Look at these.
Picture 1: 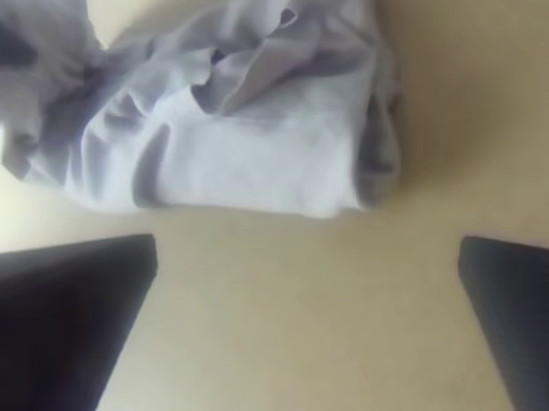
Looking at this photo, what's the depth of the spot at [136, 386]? 322 millimeters.
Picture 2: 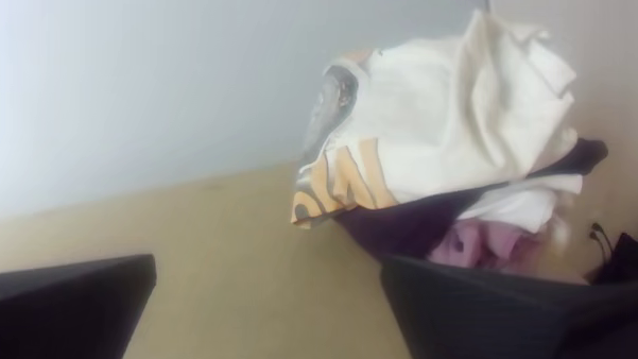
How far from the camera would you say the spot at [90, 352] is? 62 millimeters.
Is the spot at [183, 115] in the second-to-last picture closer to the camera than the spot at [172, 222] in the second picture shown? Yes.
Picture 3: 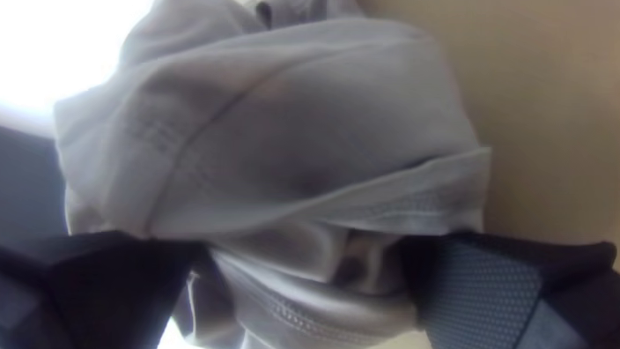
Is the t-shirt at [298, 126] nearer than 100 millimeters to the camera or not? Yes.
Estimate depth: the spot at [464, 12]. 98 millimeters.
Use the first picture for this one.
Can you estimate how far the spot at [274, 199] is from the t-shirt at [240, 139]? 40 millimeters.
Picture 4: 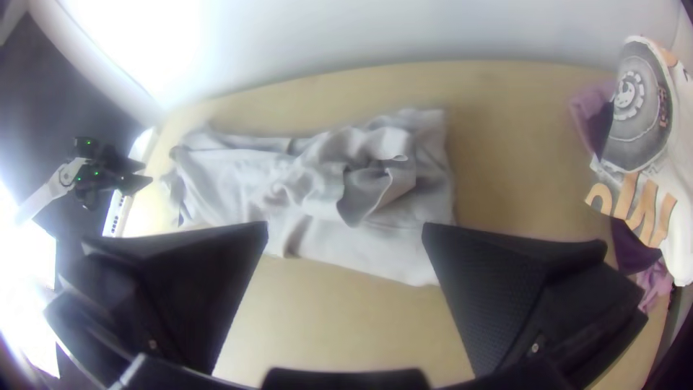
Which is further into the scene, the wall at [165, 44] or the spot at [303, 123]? The wall at [165, 44].
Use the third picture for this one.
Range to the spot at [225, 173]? 75 millimeters.
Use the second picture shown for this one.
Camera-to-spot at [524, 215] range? 266 millimeters.
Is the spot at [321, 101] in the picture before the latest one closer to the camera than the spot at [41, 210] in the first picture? Yes.
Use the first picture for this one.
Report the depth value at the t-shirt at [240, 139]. 282 millimeters.
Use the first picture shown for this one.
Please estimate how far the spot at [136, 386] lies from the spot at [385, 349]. 177 millimeters.
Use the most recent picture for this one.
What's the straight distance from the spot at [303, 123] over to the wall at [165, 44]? 597 millimeters.
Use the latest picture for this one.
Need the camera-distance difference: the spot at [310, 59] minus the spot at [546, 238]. 345 millimeters.
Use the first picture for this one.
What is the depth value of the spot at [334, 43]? 278 millimeters.
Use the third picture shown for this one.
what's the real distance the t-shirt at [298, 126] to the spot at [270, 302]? 50 millimeters.
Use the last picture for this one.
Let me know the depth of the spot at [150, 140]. 634 millimeters.
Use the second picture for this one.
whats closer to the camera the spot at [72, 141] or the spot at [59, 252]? The spot at [59, 252].
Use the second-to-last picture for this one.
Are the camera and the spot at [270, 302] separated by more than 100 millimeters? No.
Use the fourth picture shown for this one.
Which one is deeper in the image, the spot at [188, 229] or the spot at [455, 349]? The spot at [188, 229].
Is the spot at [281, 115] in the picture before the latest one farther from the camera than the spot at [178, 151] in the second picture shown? No.
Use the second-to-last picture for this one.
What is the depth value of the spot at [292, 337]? 78 millimeters.
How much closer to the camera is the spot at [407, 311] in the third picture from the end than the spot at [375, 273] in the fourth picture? 143 millimeters.
